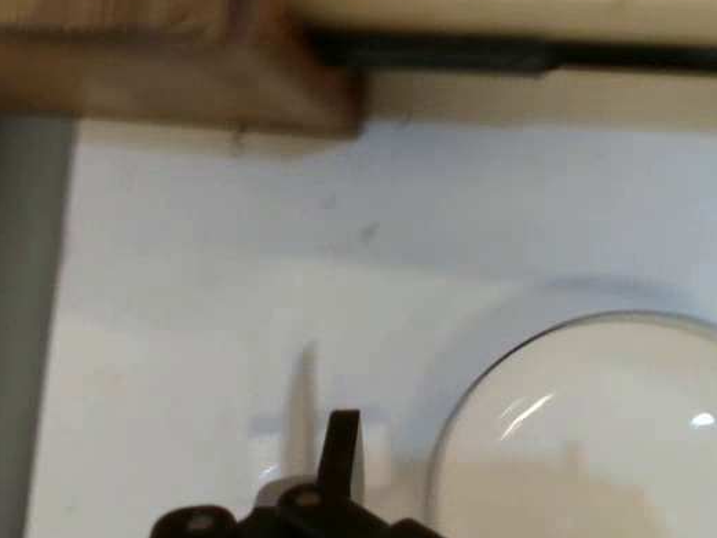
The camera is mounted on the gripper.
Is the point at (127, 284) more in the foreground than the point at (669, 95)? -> No
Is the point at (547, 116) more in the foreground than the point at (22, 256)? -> Yes
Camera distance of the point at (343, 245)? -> 44.8 cm
